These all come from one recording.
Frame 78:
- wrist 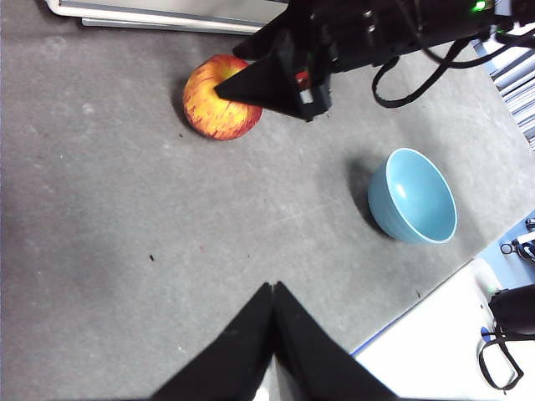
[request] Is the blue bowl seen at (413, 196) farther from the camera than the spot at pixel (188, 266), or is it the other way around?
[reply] the blue bowl seen at (413, 196)
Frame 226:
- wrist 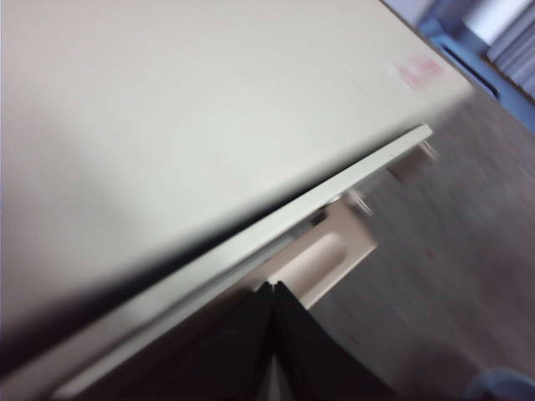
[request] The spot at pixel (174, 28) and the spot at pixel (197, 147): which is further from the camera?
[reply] the spot at pixel (174, 28)
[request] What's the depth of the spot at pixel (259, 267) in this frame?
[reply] approximately 12.9 centimeters
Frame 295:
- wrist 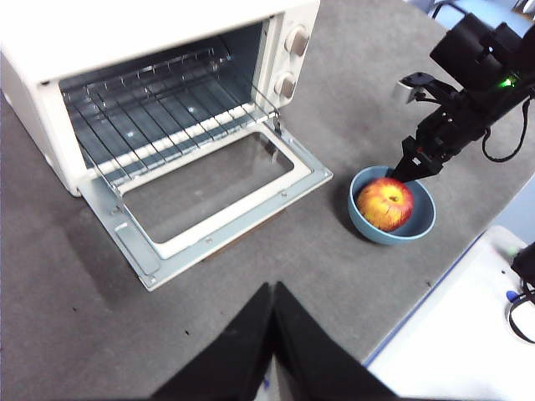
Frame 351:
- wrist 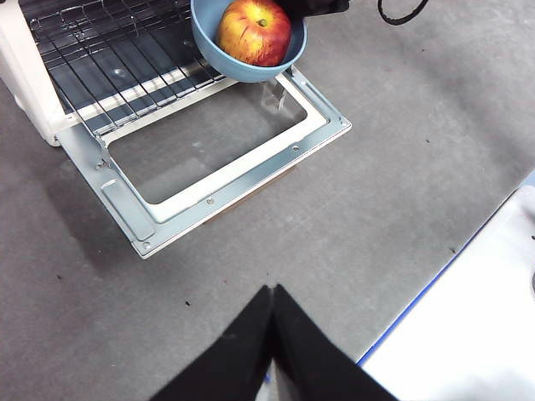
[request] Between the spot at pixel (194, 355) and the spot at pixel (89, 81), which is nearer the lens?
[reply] the spot at pixel (194, 355)
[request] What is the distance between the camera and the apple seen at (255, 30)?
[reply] approximately 40.5 centimeters
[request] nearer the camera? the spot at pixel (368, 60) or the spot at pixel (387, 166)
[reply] the spot at pixel (387, 166)
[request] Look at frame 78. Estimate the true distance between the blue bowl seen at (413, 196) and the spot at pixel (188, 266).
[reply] approximately 32.6 centimeters
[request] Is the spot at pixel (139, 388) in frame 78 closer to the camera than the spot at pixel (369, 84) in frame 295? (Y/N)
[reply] Y
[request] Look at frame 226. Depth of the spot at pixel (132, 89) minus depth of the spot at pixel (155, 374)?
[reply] approximately 2.1 centimeters
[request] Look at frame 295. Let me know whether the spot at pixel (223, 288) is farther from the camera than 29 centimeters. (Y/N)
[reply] Y
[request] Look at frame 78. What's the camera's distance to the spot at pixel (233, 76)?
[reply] approximately 31.9 centimeters
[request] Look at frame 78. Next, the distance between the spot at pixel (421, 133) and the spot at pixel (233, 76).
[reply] approximately 41.0 centimeters
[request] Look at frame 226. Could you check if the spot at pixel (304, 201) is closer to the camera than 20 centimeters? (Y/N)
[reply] Y
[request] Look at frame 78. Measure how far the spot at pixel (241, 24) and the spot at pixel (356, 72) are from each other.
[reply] approximately 22.9 centimeters
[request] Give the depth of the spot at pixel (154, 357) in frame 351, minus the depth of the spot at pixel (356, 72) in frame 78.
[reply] -22.0 centimeters
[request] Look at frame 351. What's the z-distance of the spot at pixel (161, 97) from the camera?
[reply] approximately 45.1 centimeters
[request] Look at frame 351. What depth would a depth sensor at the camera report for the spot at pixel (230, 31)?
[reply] approximately 40.9 centimeters
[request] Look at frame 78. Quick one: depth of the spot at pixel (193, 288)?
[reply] approximately 31.2 centimeters
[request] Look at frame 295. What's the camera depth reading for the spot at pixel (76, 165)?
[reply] approximately 42.9 centimeters
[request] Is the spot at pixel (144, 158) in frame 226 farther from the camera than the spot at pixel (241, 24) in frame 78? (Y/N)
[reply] N
